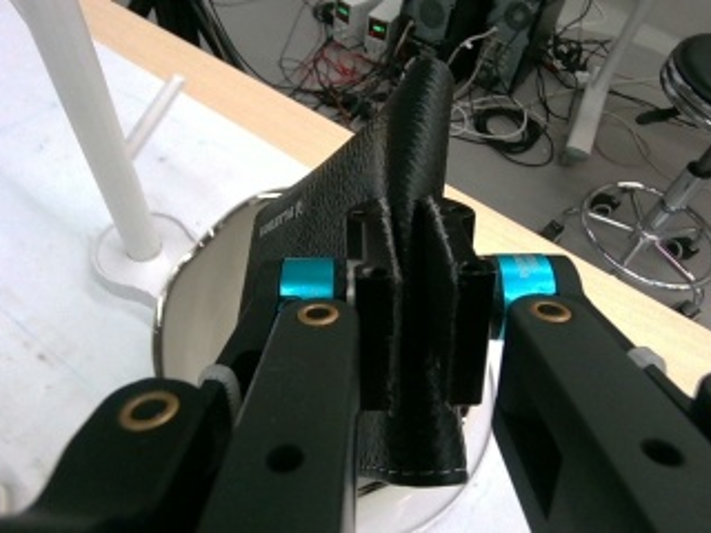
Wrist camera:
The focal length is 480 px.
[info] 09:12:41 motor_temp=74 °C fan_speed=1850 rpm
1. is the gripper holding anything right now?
yes, it's pinching a black leather wallet between its fingers.
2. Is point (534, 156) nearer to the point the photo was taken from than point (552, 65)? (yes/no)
yes
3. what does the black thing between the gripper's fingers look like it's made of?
it looks like it's made of textured black leather.
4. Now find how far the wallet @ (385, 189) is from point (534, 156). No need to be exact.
A straight line from point (534, 156) to the wallet @ (385, 189) would be 147 cm long.
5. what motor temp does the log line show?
the log line shows a motor temp of 74 °c.
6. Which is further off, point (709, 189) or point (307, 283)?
Ranking point (709, 189) and point (307, 283) by depth, the farther comes out as point (709, 189).
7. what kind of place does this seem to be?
a lab or workshop with a table
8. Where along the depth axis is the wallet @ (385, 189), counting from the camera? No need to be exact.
Judging by eye, the wallet @ (385, 189) is 12 cm from the camera.
